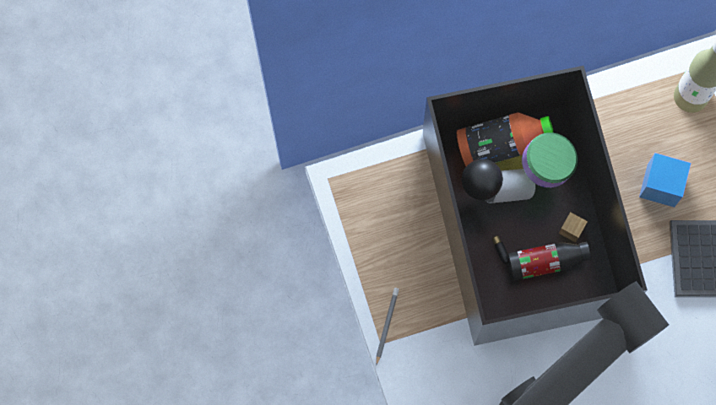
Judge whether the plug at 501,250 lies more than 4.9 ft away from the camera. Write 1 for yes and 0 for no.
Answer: 1
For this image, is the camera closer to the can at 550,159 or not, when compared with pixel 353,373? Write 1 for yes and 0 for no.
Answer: 1
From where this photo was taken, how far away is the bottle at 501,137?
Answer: 7.1 ft.
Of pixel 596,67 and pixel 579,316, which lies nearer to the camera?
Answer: Pixel 579,316.
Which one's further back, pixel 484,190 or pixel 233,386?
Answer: Pixel 233,386.
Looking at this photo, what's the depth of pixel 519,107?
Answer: 7.4 ft.
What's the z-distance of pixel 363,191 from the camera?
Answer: 7.4 ft.
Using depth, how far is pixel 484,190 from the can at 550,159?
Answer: 0.4 ft.
